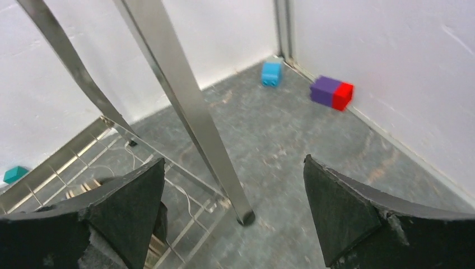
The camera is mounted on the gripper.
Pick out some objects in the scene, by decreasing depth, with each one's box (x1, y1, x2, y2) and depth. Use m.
1. blue block: [3, 166, 28, 184]; 0.455 m
2. blue block: [261, 61, 282, 87]; 0.446 m
3. purple block: [310, 76, 342, 107]; 0.379 m
4. red block: [332, 82, 353, 111]; 0.361 m
5. metal wire rack: [2, 128, 233, 268]; 0.319 m

